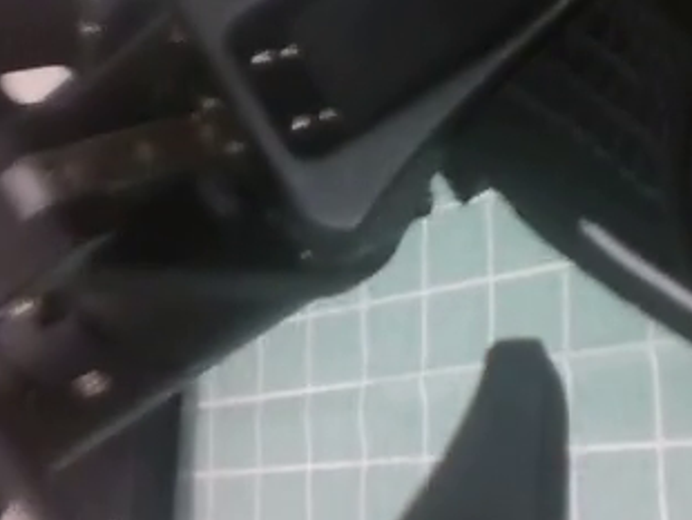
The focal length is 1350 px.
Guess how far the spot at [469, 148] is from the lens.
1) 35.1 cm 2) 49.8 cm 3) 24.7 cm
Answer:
3) 24.7 cm
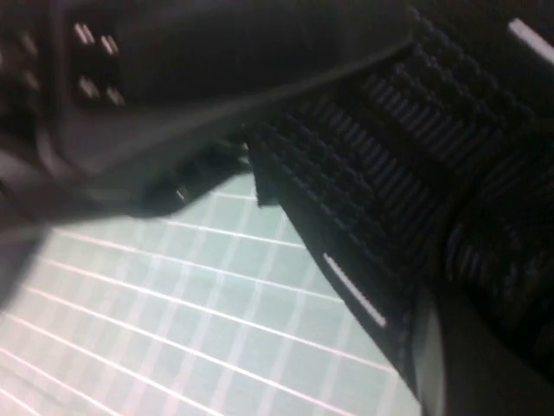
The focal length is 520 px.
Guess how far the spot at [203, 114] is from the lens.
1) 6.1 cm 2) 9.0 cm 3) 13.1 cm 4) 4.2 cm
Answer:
3) 13.1 cm
